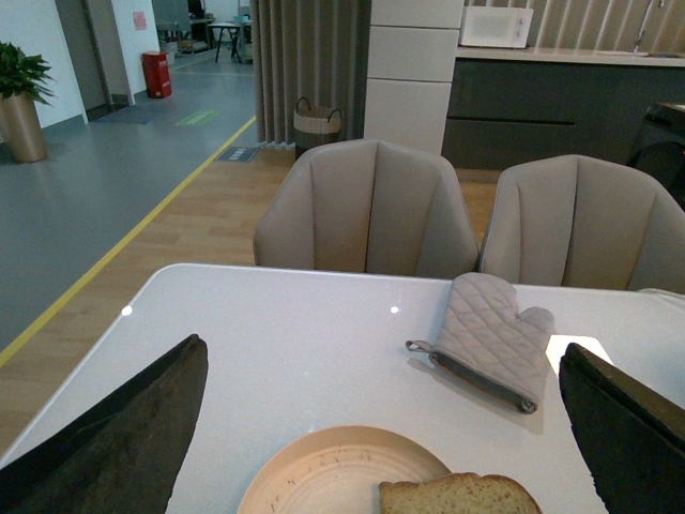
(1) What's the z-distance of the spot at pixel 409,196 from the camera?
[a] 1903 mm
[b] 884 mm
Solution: b
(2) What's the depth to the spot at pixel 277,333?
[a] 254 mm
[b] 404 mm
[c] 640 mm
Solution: c
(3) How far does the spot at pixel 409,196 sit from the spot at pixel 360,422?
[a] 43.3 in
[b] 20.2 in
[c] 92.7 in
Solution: b
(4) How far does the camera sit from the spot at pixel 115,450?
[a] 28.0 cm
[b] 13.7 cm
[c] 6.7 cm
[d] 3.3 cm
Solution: c
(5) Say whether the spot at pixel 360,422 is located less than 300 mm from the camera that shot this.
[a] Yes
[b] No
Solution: b
